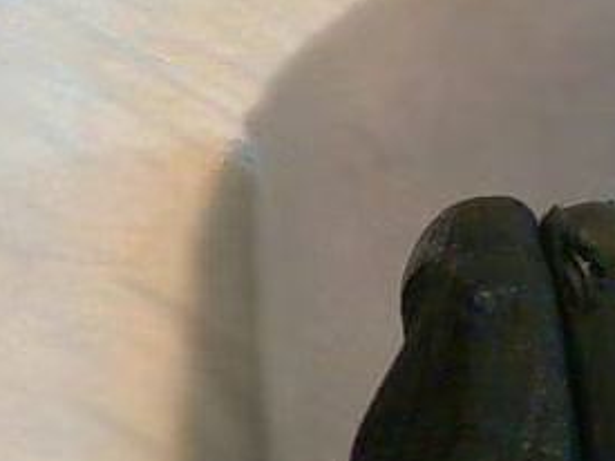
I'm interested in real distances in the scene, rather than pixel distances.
Pixel (92,435) lies at a distance from pixel (519,455) of about 28.3 cm.
The distance from the camera to pixel (30,280) comes out to 36.0 cm.
From the camera's viewpoint, the farther of pixel (519,455) and pixel (327,245) is pixel (327,245).
